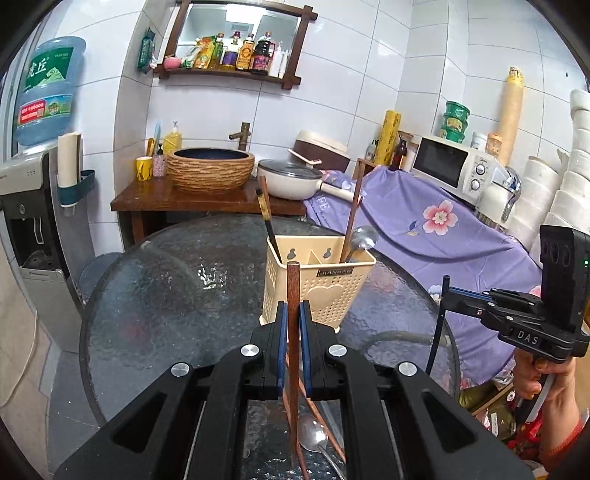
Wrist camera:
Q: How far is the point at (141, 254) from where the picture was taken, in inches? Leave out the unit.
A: 17.4
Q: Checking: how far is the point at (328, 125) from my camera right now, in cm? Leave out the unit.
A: 119.2
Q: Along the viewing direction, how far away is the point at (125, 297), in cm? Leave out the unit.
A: 32.6
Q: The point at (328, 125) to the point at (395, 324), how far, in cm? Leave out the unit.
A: 117.6
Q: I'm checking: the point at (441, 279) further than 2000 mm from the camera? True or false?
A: false
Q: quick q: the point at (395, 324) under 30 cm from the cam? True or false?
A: false
